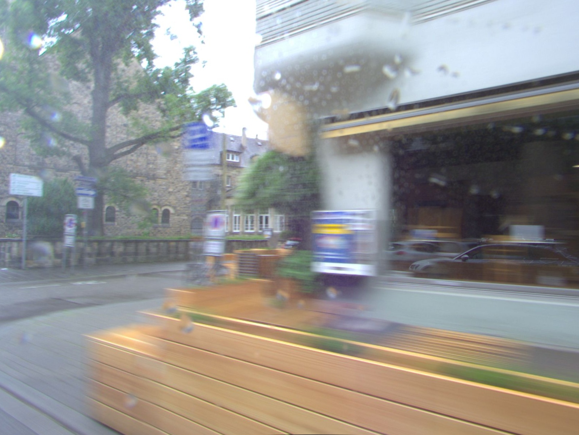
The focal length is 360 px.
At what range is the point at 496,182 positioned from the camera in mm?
10437

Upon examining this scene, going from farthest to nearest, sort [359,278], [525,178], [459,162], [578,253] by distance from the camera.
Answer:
1. [459,162]
2. [525,178]
3. [578,253]
4. [359,278]

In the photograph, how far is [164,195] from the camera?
3560cm

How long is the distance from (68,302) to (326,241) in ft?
20.0

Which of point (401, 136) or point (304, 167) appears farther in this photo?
point (304, 167)

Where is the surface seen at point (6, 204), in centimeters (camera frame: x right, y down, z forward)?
(-2240, -97, 2961)

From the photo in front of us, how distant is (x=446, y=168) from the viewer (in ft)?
37.1

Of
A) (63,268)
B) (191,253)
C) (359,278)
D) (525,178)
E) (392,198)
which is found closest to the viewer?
(359,278)

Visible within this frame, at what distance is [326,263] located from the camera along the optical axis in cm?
590

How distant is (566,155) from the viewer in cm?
948

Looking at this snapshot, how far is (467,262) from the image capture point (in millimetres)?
11261

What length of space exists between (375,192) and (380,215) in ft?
1.26

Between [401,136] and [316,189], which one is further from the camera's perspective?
[316,189]

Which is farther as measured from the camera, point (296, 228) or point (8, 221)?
point (8, 221)

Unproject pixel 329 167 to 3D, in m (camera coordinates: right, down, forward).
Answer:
(0.73, -0.87, 6.43)

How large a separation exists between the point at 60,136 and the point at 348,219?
1950 cm

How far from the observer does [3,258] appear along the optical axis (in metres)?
15.2

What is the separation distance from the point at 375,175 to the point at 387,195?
0.46m

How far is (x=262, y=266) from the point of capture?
11963 mm

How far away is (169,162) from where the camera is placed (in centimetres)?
3595

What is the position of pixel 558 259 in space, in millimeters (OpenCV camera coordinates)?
(3821, 562, 4808)

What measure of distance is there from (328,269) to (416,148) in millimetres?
5296

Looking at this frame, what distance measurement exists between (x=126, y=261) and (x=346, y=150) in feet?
49.1
